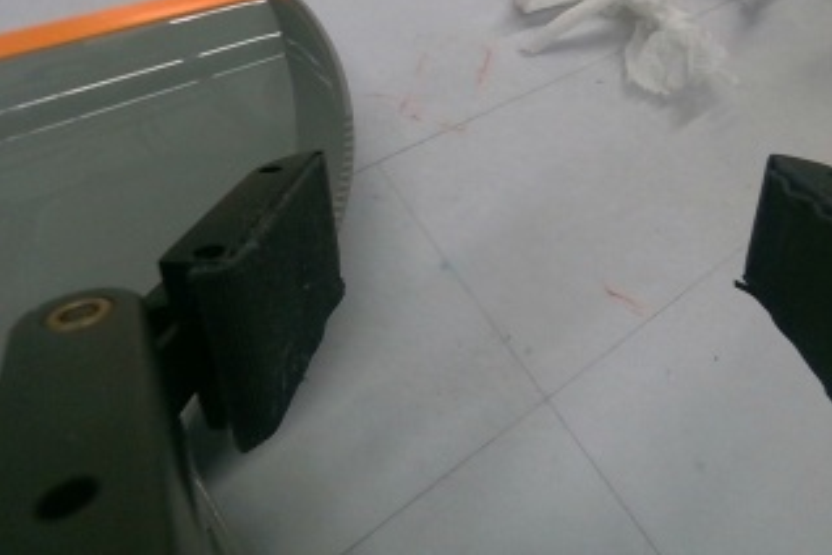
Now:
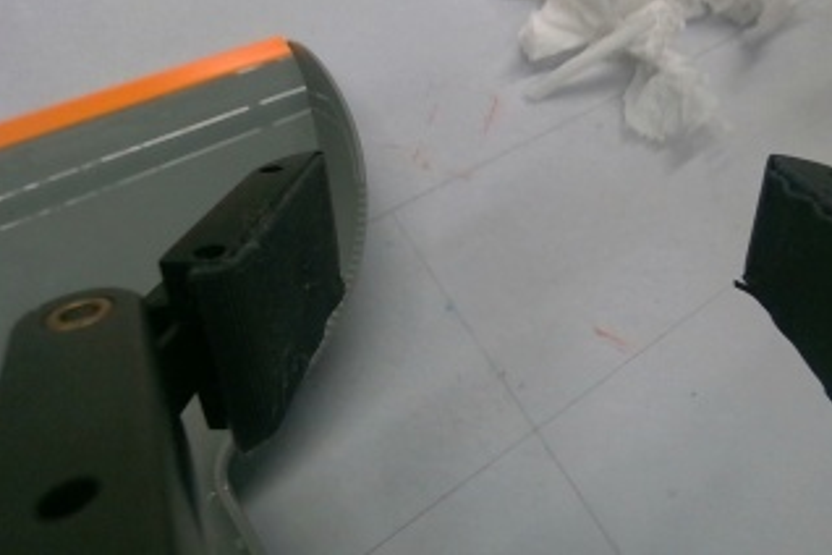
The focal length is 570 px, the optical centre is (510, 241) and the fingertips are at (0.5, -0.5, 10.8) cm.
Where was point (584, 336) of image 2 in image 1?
[595, 297]
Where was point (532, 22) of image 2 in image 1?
out of view
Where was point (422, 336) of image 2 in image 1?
[415, 297]
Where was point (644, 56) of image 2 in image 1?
[647, 7]
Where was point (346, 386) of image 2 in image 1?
[329, 351]
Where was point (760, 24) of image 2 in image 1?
out of view
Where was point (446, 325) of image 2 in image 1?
[441, 285]
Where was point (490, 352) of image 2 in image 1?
[492, 314]
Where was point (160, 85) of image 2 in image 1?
[109, 22]
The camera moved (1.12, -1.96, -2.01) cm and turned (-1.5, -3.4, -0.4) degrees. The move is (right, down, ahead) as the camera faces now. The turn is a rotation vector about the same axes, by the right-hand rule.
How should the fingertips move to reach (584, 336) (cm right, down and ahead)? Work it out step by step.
Match in image 1: (595, 297)
Lens distortion: small
Without the rotation = (595, 297) rotated by (1.5, 3.4, 0.4) degrees = (629, 283)
Parallax in y = 283 - 336 = -53 px
Pixels from centre = 283 - 241 = 42 px
Depth = (focal length * move down - pixels from centre * move ahead) / parallax = (570 * (-1.96) - 42 * (-2.01)) / (-53) = (-1117.2 - (-84.42)) / (-53) = -1032.78 / (-53) = 19.5 cm
Right of the camera = (x - centre x) * depth / focal length = (584 - 510) * 19.5 / 570 = 2.5 cm
Down from the camera = (y - centre y) * depth / focal length = (336 - 241) * 19.5 / 570 = 3.2 cm
Offset = (right, down, depth) - fingertips = (2.5, 3.2, 19.5) - (0.5, -0.5, 10.8) = (2.0, 3.7, 8.7) cm
Between the fingers? no
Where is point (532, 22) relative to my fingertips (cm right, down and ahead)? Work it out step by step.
Match in image 1: out of view, so can't triangulate
Estimated depth ~ 24.2 cm
Right of the camera = (x - centre x) * depth / focal length = (532 - 510) * 24.2 / 570 = 0.9 cm
Down from the camera = (y - centre y) * depth / focal length = (22 - 241) * 24.2 / 570 = -9.3 cm
Offset = (right, down, depth) - fingertips = (0.9, -9.3, 24.2) - (0.5, -0.5, 10.8) = (0.4, -8.8, 13.4) cm
Between the fingers? no
